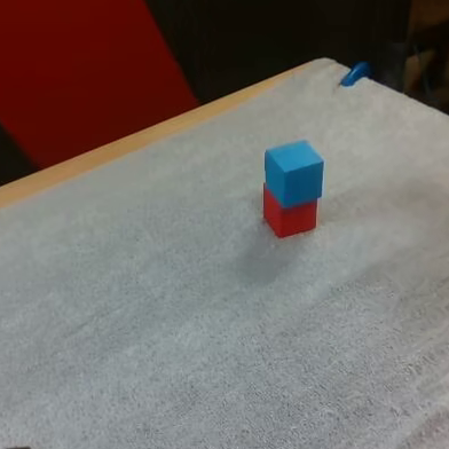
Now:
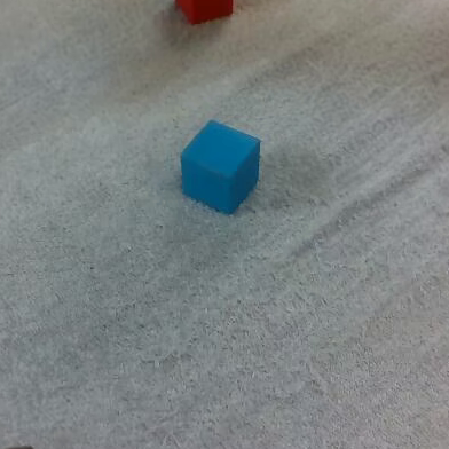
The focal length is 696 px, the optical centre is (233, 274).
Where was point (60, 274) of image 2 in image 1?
out of view
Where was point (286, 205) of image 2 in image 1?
[369, 414]
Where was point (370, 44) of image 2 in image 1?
[445, 257]
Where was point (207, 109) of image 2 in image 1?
[292, 316]
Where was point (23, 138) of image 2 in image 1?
[124, 341]
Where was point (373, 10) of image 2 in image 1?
[447, 226]
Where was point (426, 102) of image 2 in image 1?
out of view
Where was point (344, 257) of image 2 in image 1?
out of view
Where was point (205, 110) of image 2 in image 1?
[290, 317]
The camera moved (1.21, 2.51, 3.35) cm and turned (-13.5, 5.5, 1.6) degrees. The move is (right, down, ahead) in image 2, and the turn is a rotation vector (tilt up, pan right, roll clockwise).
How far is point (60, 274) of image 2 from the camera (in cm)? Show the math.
Same point in image 1: out of view, so can't triangulate
Depth ≈ 44.7 cm
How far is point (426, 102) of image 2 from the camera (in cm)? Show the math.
Same point in image 1: out of view, so can't triangulate
Depth ≈ 54.9 cm
